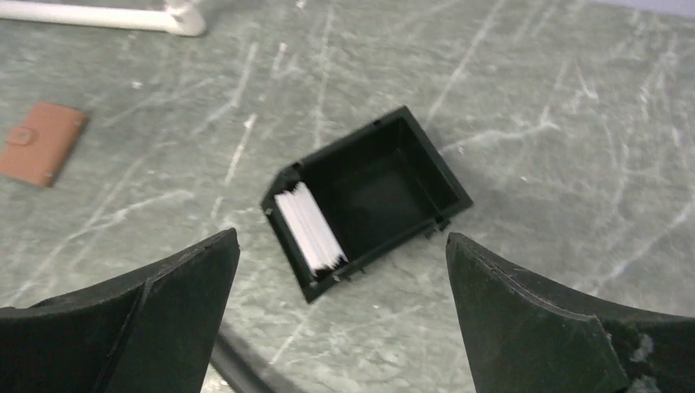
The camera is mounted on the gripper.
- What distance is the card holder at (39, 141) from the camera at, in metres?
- About 0.448 metres.
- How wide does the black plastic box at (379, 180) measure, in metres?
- That'd be about 0.115 metres.
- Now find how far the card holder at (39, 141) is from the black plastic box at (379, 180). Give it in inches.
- About 17.1 inches apart.
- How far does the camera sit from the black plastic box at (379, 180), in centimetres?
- Around 40.8 centimetres.
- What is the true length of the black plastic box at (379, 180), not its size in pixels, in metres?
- Roughly 0.183 metres at its longest.
